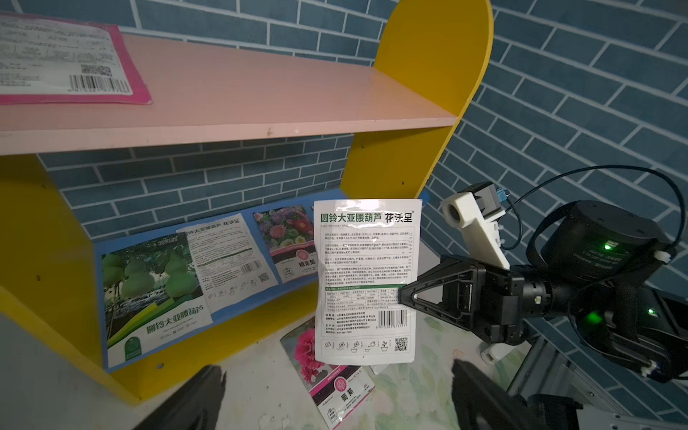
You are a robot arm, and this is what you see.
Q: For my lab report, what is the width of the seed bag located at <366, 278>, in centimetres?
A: 10.0 cm
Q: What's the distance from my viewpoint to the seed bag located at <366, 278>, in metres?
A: 0.247 m
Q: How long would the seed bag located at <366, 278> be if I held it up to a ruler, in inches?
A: 6.4 in
